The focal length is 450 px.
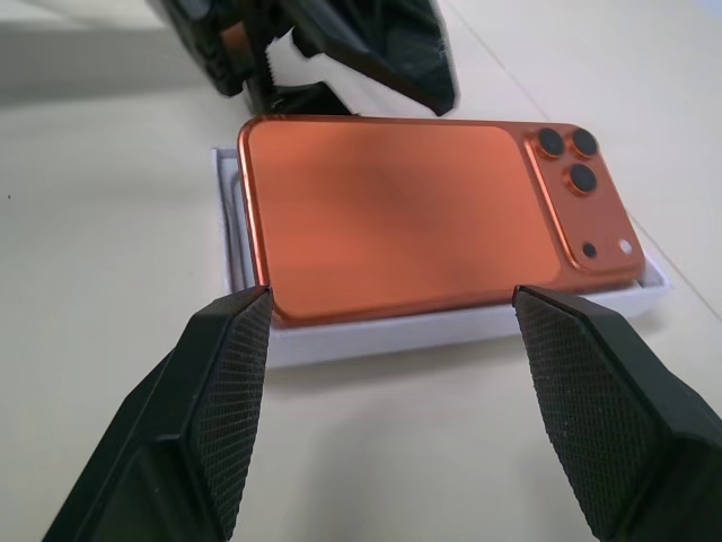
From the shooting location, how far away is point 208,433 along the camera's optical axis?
6.2 centimetres

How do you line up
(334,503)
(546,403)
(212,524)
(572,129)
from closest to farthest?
1. (212,524)
2. (546,403)
3. (334,503)
4. (572,129)

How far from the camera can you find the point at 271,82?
0.179 meters

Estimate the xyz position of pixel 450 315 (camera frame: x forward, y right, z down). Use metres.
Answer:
(0.149, 0.032, 0.015)

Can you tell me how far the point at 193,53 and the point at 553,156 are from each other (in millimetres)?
154

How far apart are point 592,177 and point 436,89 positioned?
11.2 cm

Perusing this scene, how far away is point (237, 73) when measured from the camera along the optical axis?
0.164 meters

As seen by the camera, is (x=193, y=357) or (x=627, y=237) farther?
(x=627, y=237)

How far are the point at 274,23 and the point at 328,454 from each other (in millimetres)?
147

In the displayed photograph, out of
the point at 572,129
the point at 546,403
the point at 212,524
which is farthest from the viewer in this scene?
the point at 572,129

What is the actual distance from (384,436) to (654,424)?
94 mm

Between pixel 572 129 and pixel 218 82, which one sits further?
pixel 572 129

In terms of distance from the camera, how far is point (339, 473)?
13.0cm

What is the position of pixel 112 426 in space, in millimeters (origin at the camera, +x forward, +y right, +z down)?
(60, -33, 21)

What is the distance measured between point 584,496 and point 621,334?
2.7 centimetres

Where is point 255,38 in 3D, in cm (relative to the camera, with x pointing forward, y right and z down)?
(15.9, -3.6, -8.3)

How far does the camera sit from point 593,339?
0.072 meters

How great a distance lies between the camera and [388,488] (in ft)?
0.426

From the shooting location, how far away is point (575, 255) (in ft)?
0.581

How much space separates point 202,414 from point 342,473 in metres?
0.082

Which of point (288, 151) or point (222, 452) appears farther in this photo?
point (288, 151)

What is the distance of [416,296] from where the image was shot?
0.476ft

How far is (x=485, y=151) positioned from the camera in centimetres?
19.1
